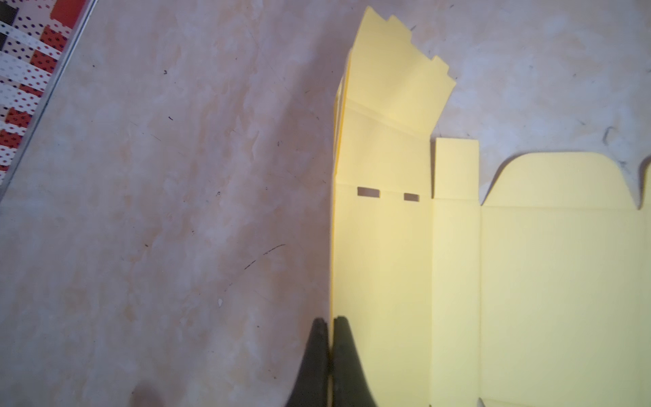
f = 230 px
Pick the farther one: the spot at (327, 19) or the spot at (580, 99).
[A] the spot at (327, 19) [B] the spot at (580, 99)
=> A
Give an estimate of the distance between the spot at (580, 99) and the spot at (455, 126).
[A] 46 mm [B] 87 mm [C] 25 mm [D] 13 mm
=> B
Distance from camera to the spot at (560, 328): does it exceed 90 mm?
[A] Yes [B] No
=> A
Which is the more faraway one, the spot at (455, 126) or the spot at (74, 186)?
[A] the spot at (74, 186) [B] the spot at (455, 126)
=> A
